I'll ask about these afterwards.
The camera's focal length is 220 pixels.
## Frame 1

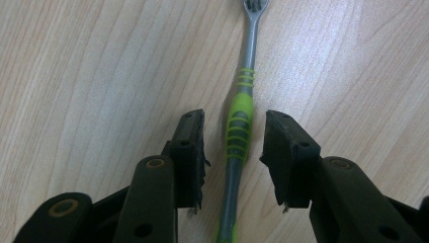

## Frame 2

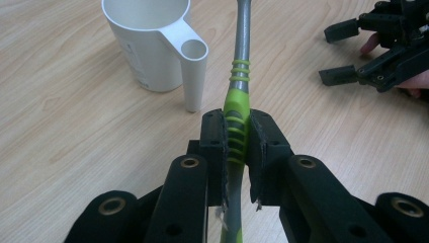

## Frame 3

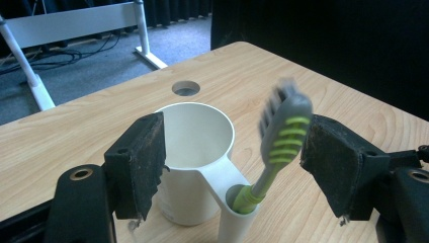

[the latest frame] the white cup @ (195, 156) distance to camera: 230 millimeters
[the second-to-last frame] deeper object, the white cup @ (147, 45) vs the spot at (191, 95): the spot at (191, 95)
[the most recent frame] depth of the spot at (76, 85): 1460 millimeters
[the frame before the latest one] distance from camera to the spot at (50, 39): 280 millimeters
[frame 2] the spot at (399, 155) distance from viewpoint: 258 millimeters
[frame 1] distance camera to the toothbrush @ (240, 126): 103 millimeters
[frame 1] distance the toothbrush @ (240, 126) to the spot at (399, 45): 94 millimeters
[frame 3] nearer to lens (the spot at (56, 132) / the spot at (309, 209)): the spot at (309, 209)
